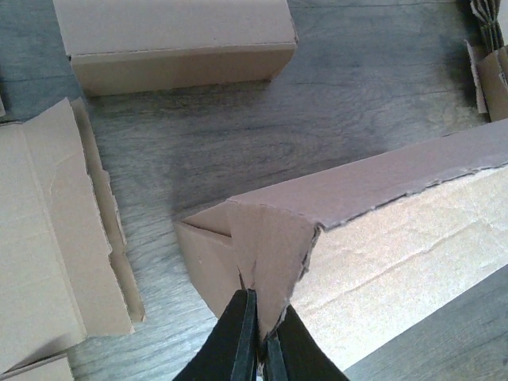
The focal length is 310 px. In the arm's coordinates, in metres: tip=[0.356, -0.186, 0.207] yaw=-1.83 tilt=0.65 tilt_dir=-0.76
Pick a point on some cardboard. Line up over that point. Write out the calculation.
Cardboard: pixel (55, 368)
Where the gripper would land: (188, 261)
Error right in the picture ≈ -0.092 m
Error up in the picture ≈ -0.073 m
Picture right, in the arm's axes = (cos(yaw), sin(yaw)) = (cos(-1.83), sin(-1.83)) = (-0.256, -0.967)
Picture up, in the arm's axes = (-sin(yaw), cos(yaw)) = (0.967, -0.256)
Move = error right × picture right + error up × picture up = -0.092 × (-0.256, -0.967) + (-0.073) × (0.967, -0.256) = (-0.047, 0.108) m
Goal = tip + move = (0.356, -0.186) + (-0.047, 0.108) = (0.309, -0.078) m
Distance to move = √((-0.047)² + 0.108²) = 0.118 m
Lined up already (within 0.02 m)? 0.118 ≥ 0.02, so no
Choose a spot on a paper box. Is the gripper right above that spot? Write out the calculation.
Paper box: pixel (66, 263)
Where the gripper would land: (188, 261)
Error right in the picture ≈ -0.092 m
Error up in the picture ≈ -0.001 m
Picture right, in the arm's axes = (cos(yaw), sin(yaw)) = (cos(-1.83), sin(-1.83)) = (-0.256, -0.967)
Picture up, in the arm's axes = (-sin(yaw), cos(yaw)) = (0.967, -0.256)
Move = error right × picture right + error up × picture up = -0.092 × (-0.256, -0.967) + (-0.001) × (0.967, -0.256) = (0.023, 0.089) m
Goal = tip + move = (0.356, -0.186) + (0.023, 0.089) = (0.379, -0.097) m
Distance to move = √(0.023² + 0.089²) = 0.092 m
Lined up (within 0.02 m)? 0.092 ≥ 0.02, so no
